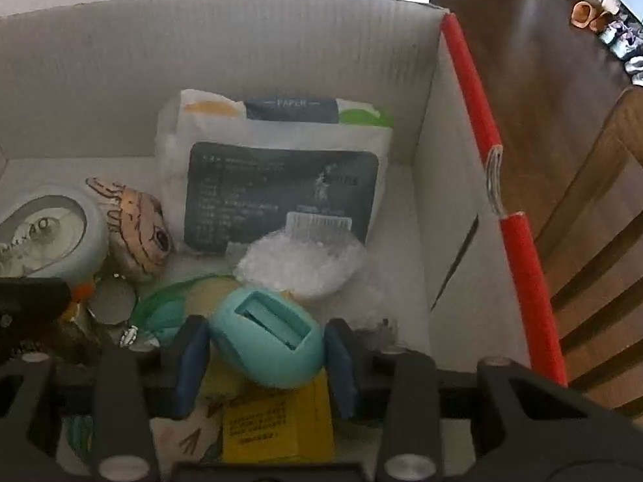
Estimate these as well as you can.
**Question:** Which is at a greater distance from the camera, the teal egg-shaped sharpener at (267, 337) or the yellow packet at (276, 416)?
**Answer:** the yellow packet

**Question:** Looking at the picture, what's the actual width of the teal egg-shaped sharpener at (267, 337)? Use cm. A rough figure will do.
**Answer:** 4 cm

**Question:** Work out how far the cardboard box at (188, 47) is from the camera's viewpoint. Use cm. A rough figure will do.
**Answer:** 23 cm

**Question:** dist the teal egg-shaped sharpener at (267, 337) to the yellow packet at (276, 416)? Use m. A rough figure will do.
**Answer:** 0.04 m

